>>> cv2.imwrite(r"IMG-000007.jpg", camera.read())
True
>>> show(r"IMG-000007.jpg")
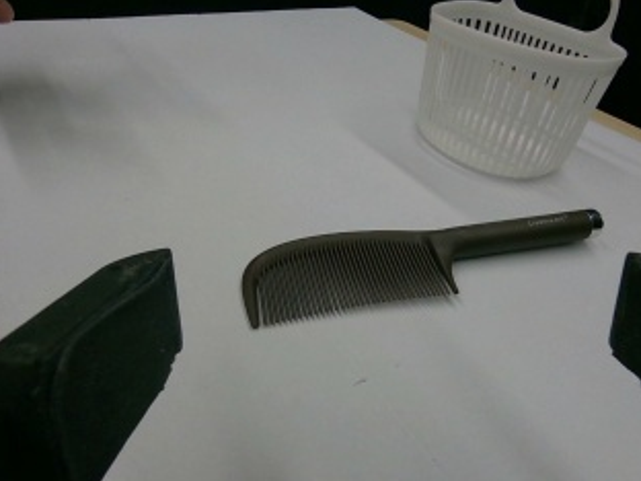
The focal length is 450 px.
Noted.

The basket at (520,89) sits 27.6 cm from the camera.
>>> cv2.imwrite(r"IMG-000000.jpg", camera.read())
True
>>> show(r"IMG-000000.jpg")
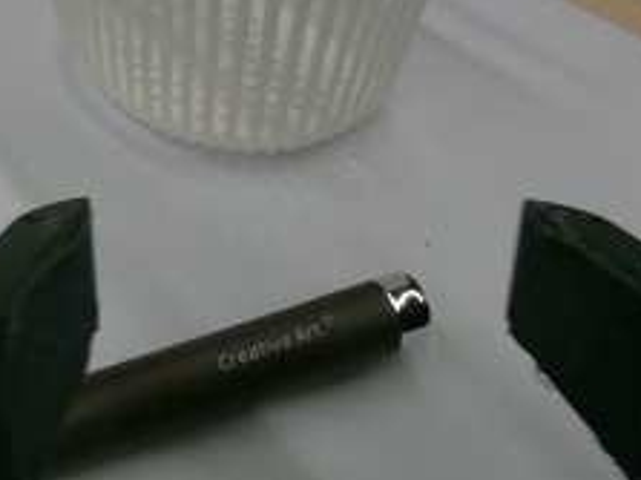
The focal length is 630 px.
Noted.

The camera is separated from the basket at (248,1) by 14.6 cm.
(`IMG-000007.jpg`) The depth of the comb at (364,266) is 23.3 cm.
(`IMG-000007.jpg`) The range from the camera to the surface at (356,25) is 60.5 cm.
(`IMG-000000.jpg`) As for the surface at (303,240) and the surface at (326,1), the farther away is the surface at (303,240).
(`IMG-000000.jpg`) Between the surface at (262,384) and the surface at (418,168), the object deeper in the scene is the surface at (418,168).
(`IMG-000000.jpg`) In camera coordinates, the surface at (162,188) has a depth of 18.9 cm.
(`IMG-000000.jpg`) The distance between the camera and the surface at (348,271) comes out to 18.2 cm.
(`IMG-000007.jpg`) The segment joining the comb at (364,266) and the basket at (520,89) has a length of 15.9 cm.
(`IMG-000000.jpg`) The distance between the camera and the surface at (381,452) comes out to 15.3 cm.
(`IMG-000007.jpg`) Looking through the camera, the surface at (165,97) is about 38.9 cm away.
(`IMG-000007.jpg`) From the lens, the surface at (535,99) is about 27.9 cm away.
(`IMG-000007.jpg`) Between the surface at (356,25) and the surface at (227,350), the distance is 53.8 cm.
